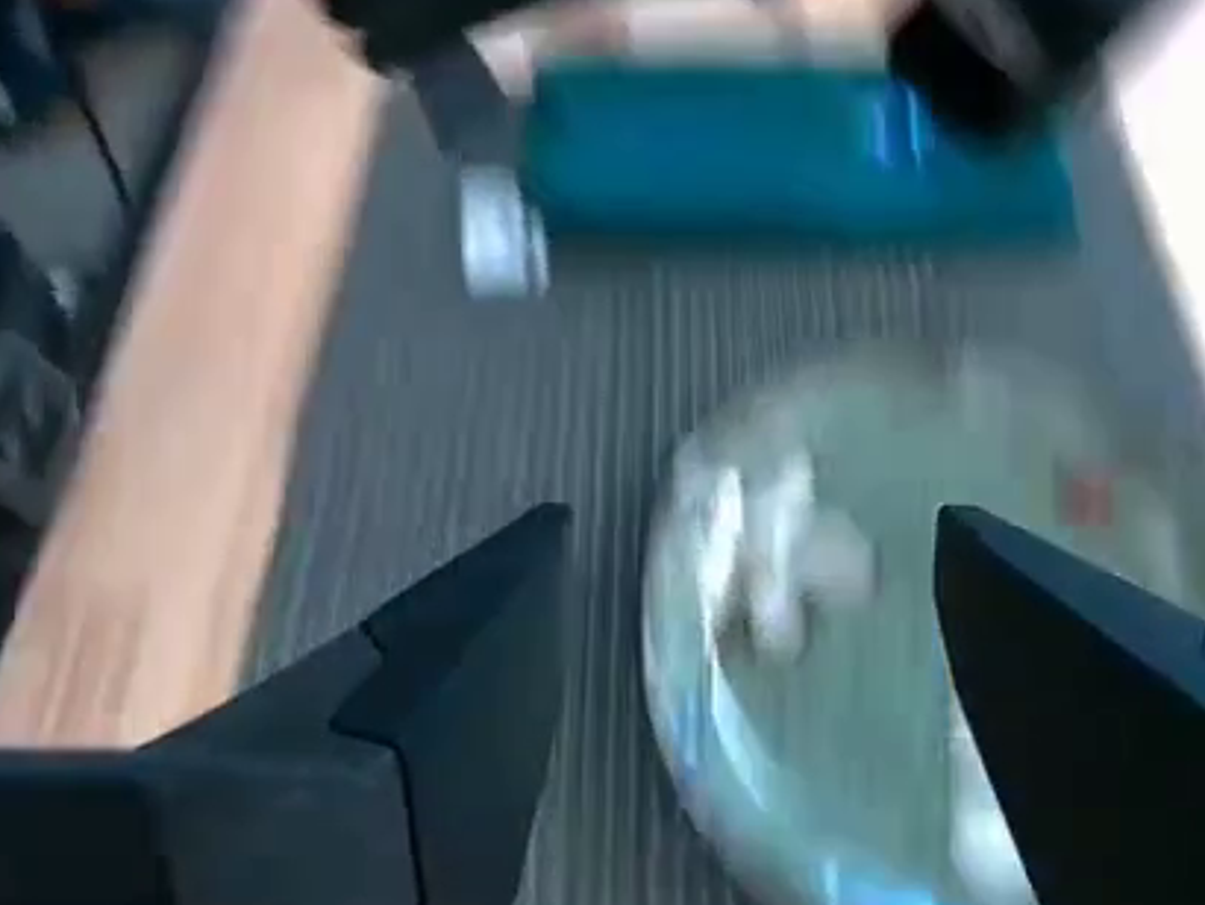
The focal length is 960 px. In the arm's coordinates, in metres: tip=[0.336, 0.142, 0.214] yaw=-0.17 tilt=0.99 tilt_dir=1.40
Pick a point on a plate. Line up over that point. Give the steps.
Plate: at (889, 662)
Where the gripper would land: (737, 884)
Error right in the picture ≈ 0.053 m
Error up in the picture ≈ 0.071 m
Picture right, in the arm's axes = (cos(yaw), sin(yaw)) = (cos(-0.17), sin(-0.17)) = (0.986, -0.169)
Picture up, in the arm's axes = (-sin(yaw), cos(yaw)) = (0.169, 0.986)
Move = error right * picture right + error up * picture up = 0.053 * (0.986, -0.169) + 0.071 * (0.169, 0.986) = (0.064, 0.061) m
Goal = tip + move = (0.336, 0.142) + (0.064, 0.061) = (0.400, 0.203) m
Length of the move = sqrt(0.064^2 + 0.061^2) = 0.088 m
Already lined up (within 0.02 m)? 0.088 >= 0.02, so no
